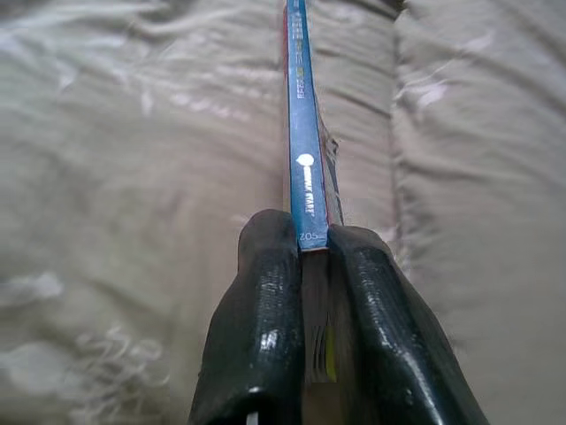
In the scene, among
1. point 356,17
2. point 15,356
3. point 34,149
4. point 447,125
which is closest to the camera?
point 15,356

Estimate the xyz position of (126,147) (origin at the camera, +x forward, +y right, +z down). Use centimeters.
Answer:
(24.2, -10.9, -4.4)

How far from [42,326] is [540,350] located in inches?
9.29

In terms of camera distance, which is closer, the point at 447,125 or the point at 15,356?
the point at 15,356

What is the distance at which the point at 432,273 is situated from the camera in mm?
215

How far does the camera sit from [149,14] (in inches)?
12.75

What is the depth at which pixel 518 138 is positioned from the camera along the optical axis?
245 mm

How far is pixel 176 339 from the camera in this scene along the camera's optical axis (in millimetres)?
190

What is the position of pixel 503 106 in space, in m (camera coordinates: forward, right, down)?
(0.268, 0.165, -0.080)

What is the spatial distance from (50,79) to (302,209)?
241 millimetres

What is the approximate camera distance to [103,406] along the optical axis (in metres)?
0.17

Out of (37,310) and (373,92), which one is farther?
(373,92)

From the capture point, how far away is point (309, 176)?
115 millimetres

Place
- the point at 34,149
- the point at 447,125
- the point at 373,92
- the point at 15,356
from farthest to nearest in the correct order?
the point at 373,92 > the point at 447,125 > the point at 34,149 > the point at 15,356

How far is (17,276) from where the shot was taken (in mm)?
179

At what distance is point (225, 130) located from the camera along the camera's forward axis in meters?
0.28

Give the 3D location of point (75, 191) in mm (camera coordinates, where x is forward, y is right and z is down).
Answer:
(213, -127, -12)

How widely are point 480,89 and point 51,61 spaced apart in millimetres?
329

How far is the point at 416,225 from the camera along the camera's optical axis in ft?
0.82

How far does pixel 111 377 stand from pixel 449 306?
0.18 meters

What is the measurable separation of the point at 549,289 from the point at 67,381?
0.24m

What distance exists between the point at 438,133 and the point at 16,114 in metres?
0.30

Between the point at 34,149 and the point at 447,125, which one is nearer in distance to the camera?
the point at 34,149
